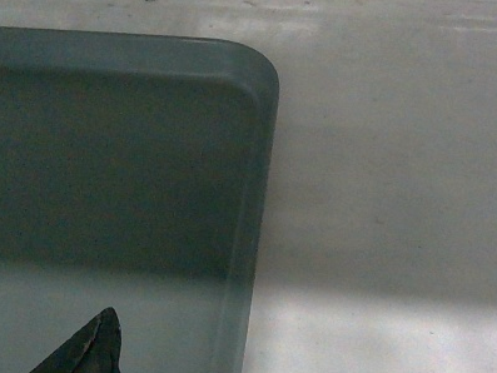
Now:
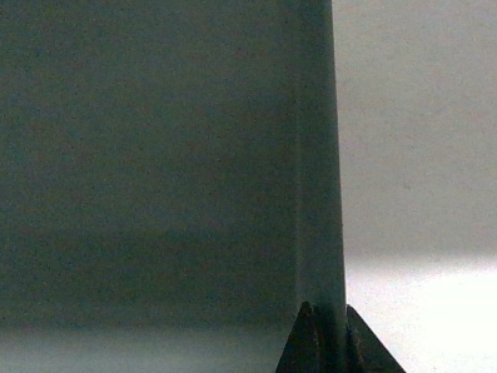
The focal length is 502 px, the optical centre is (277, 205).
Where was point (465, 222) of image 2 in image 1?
[447, 255]
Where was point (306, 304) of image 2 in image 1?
on the gripper
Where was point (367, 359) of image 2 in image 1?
on the gripper
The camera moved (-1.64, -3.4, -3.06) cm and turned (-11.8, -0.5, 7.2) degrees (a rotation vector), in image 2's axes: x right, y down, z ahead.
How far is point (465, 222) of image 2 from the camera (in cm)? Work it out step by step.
Match in image 1: (447, 255)
Lens distortion: small
Corrected for the turn = (447, 255) rotated by (11.8, 0.5, -7.2) degrees = (451, 129)
Parallax in y = 129 - 222 = -93 px
Pixels from centre = 129 - 205 = -76 px
Depth = (focal length * move down - pixels from centre * move ahead) / parallax = (502 * (-3.4) - (-76) * (-3.06)) / (-93) = (-1706.8 - 232.56) / (-93) = -1939.36 / (-93) = 20.9 cm
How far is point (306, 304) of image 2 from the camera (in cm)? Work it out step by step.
Match in image 1: it moves with the camera, so can't triangulate
Estimated depth: about 9.2 cm
